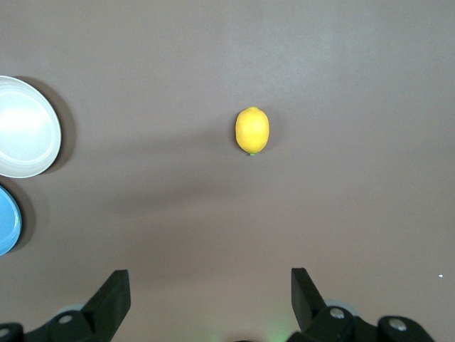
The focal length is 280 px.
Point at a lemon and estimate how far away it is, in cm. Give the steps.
Position in the image: (252, 131)
Opposite edges: (252, 106), (252, 154)
Size in the image = 154 - 106 = 48 px
Real size ≈ 8.8 cm
Distance from the camera = focal length × real size / size in the image = 280 × 8.8 / 48 = 51.3 cm
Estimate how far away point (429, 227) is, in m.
0.580
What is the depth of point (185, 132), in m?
0.545
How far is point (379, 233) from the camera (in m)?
0.586
